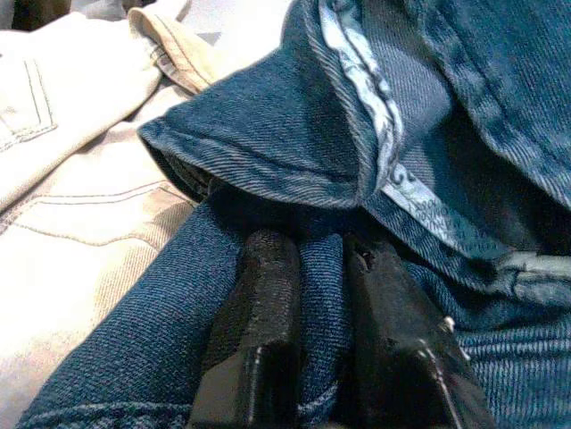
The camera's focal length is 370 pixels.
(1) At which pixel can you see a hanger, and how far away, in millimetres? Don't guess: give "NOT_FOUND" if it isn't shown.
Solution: NOT_FOUND
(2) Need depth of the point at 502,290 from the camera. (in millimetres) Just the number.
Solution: 85
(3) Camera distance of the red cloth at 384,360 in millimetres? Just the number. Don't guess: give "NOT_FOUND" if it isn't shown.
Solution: NOT_FOUND
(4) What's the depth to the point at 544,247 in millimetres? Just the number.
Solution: 85
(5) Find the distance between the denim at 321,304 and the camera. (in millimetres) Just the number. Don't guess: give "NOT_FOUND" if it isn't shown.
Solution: 82
